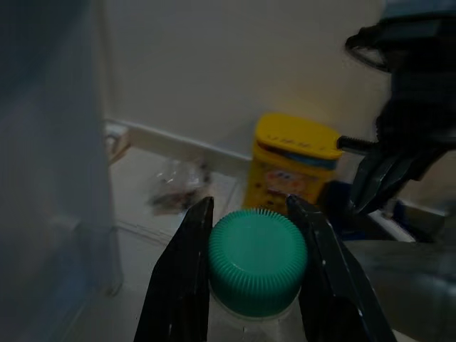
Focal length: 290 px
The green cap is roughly 2.6 cm across.
